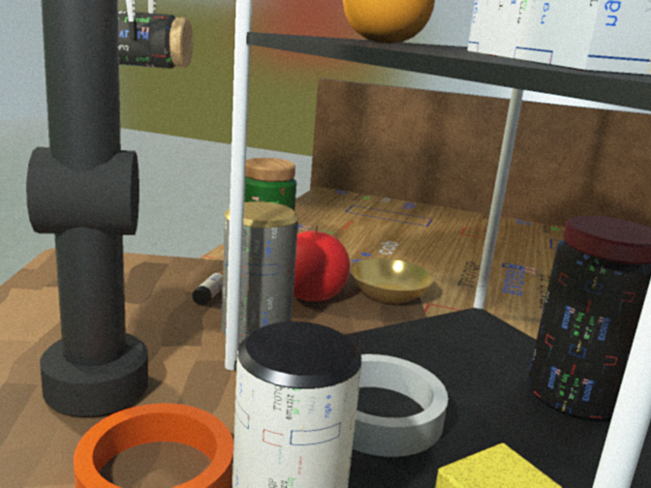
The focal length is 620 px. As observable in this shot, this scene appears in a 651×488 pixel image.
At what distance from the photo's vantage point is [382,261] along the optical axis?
2.408 feet

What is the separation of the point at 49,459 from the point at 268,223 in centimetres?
24.1

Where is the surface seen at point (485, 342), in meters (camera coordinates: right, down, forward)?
(0.153, 0.094, 0.597)

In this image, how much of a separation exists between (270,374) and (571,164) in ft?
2.73

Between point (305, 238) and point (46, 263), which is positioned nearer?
point (305, 238)

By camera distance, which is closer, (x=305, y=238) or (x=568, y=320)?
(x=568, y=320)

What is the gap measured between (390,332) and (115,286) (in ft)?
0.89

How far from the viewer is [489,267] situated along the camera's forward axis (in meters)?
0.66

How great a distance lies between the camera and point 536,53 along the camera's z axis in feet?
0.91

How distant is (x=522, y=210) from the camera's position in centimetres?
104.1

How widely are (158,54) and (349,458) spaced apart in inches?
23.57

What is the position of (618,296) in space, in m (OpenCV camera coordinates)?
(0.209, 0.038, 0.446)

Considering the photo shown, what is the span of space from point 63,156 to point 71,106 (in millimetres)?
33

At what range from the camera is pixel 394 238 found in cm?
89.8

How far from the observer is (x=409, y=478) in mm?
406

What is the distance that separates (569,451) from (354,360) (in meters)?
0.22

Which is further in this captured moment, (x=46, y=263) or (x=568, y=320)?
(x=46, y=263)

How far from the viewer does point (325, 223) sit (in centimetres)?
94.1

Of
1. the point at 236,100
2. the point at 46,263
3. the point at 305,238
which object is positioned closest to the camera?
the point at 236,100

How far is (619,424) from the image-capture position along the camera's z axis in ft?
0.69

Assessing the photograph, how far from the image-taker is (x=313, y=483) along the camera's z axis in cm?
32.0

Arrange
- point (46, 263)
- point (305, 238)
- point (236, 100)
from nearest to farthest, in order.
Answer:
point (236, 100) → point (305, 238) → point (46, 263)

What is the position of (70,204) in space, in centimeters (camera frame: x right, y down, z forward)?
(-16.6, -2.6, 40.1)
